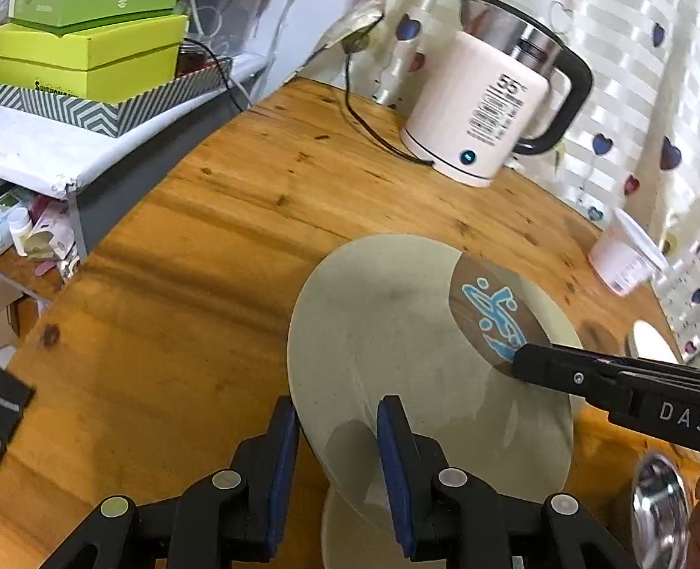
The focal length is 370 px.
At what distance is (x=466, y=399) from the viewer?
15.5 cm

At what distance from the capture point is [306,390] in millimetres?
117

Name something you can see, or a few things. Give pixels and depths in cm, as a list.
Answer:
- kettle (489, 94): 37.1 cm
- wooden table (192, 246): 23.4 cm

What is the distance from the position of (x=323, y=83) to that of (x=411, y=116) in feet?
0.61

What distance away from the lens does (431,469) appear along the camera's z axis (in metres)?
0.08

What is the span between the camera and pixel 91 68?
246mm

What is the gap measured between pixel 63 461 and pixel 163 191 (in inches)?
8.14

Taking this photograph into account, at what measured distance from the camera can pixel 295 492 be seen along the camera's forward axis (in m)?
0.16

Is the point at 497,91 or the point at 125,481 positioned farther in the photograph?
the point at 497,91

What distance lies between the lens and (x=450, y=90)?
0.39 meters

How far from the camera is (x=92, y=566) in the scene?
44mm

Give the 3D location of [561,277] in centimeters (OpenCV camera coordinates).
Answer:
(25.4, -1.2, 39.7)

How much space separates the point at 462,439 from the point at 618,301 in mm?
453

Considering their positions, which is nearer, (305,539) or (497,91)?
(305,539)

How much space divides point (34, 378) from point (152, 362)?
0.230 feet

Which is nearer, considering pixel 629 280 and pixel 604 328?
pixel 604 328

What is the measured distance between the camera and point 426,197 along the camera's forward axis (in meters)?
0.39

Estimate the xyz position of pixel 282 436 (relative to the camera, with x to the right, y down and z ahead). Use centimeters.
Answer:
(-1.8, 4.1, 9.4)
